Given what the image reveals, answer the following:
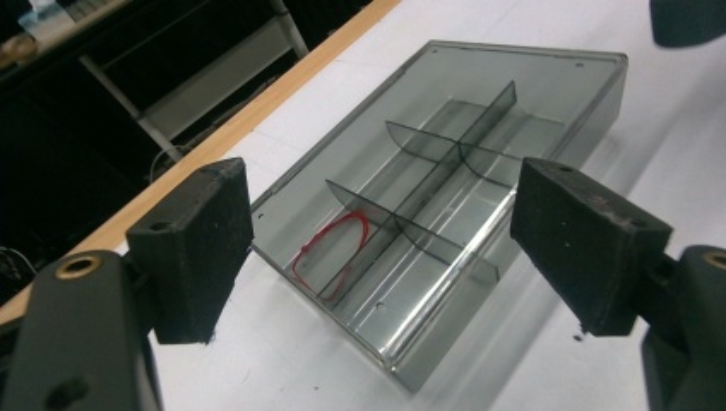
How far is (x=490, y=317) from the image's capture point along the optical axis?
170mm

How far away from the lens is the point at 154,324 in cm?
7.4

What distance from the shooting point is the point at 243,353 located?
20.5cm

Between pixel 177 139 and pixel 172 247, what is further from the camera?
pixel 177 139

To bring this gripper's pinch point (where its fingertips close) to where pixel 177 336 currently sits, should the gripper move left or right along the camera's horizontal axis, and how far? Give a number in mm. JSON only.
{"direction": "left", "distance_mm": 44}

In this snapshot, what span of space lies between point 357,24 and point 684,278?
0.510 m

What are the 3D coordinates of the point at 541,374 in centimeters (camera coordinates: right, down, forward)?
(7.1, 6.7, 14.8)

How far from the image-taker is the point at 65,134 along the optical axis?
1.278 metres

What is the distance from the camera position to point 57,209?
148.1 centimetres

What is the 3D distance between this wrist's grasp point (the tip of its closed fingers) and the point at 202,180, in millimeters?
47

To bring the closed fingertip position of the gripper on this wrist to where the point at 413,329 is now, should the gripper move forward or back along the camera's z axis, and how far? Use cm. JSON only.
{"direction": "forward", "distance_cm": 2.4}

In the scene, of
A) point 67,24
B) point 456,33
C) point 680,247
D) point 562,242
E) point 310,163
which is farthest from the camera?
point 67,24

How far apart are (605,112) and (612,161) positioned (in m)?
0.029

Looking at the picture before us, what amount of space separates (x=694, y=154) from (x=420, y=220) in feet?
0.461

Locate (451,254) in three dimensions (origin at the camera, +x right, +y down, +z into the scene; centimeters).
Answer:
(4.2, 2.3, 18.0)

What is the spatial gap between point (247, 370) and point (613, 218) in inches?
7.36

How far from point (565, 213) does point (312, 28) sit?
2.268 metres

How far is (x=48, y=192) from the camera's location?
142.3 cm

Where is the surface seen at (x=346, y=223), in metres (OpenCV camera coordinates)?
(-0.011, 0.011, 0.237)

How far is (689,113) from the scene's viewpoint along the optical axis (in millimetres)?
201

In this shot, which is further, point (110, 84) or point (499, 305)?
point (110, 84)

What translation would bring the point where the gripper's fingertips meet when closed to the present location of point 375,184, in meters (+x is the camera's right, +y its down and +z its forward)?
(0.004, -0.010, 0.146)

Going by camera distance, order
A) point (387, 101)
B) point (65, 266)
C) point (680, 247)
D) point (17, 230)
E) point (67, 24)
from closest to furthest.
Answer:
point (65, 266) → point (680, 247) → point (387, 101) → point (67, 24) → point (17, 230)

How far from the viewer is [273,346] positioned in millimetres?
200

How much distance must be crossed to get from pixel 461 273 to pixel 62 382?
4.66 inches

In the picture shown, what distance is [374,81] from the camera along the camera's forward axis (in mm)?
349

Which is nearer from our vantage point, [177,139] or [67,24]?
[67,24]
